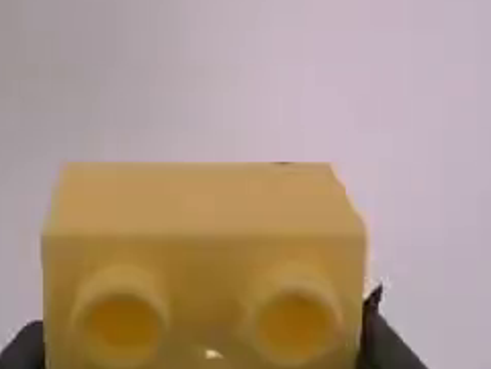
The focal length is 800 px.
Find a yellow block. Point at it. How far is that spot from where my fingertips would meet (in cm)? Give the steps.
Where the fingertips would meet: at (203, 361), depth ≈ 9.5 cm
Yellow block: at (205, 361), depth ≈ 8.2 cm
Ahead = object depth - fingertip depth = 8.2 - 9.5 = -1.3 cm
Right of the fingertips ≈ 0.0 cm
Down from the fingertips ≈ -0.5 cm
Total distance = sqrt(ahead^2 + right^2 + down^2) = sqrt((-1.3)^2 + 0.0^2 + (-0.5)^2) = 1.4 cm
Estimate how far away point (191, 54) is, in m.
0.225
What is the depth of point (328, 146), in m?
0.232
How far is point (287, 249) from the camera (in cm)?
8.1
